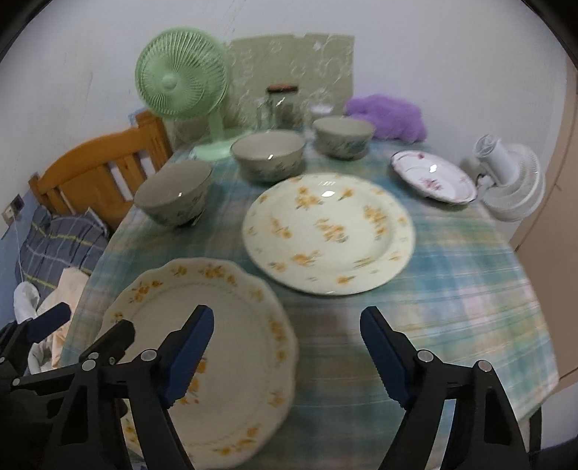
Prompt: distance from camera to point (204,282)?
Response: 22.7 cm

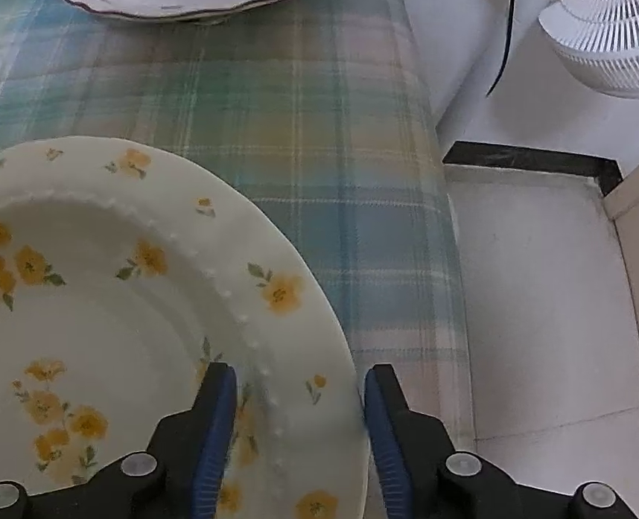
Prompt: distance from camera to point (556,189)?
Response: 107.5 cm

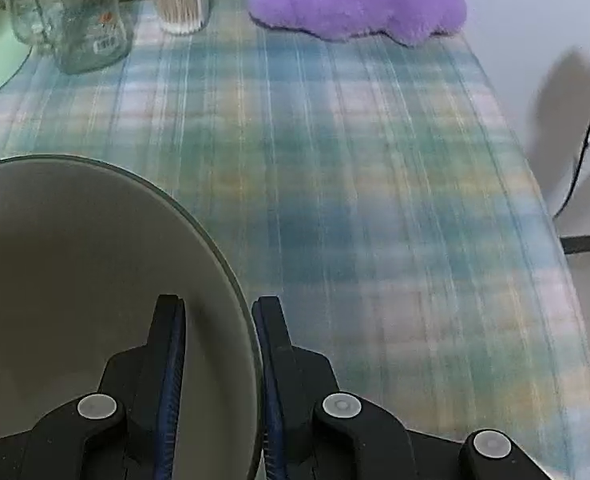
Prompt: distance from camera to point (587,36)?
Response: 58.3 cm

